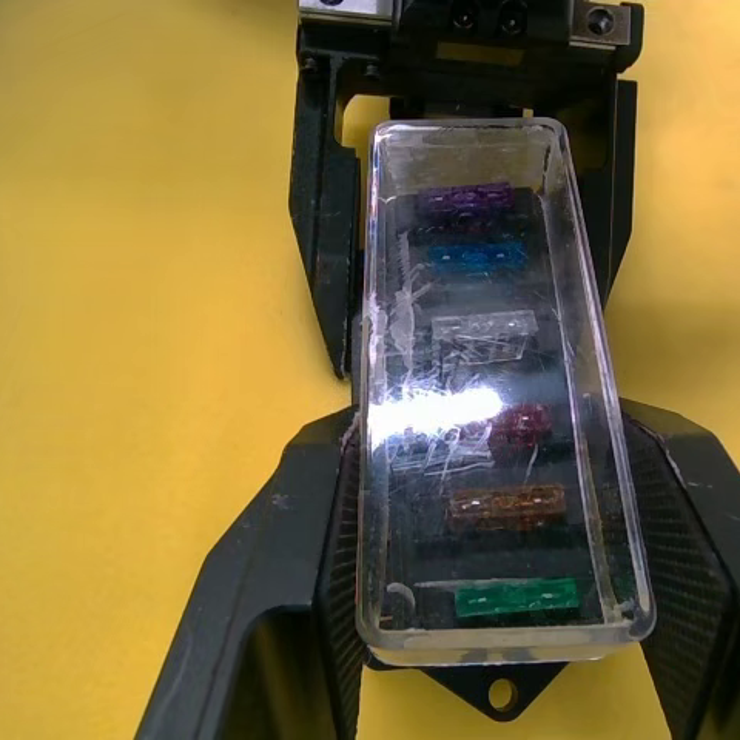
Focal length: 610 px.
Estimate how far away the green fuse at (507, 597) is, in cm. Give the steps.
Actual size ≈ 1.6 cm
Endpoints: (455, 602), (576, 591)
Size in pixels = √((576 − 455)² + (602 − 591)²) = 121 px
Distance = focal length × actual size ÷ size in pixels = 610 × 1.6 ÷ 121 = 8.1 cm
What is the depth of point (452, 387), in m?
0.093
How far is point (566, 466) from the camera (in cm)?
8.8
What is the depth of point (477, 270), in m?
0.105
